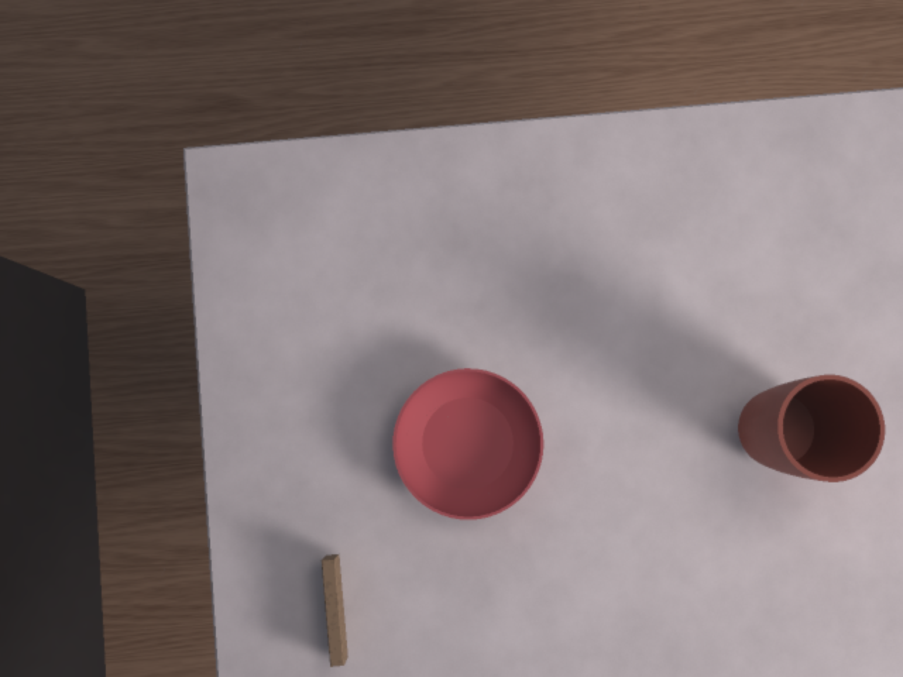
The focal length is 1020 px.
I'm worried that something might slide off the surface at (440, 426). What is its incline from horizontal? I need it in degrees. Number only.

0

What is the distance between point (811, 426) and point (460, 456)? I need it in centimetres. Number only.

26

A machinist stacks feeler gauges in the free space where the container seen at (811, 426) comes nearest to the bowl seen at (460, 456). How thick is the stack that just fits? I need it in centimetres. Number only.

15

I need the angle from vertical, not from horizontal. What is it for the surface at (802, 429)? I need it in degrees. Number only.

90

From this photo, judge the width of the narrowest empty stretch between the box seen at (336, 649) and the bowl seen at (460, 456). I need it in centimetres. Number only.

7

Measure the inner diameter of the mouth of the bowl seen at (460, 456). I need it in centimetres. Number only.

10

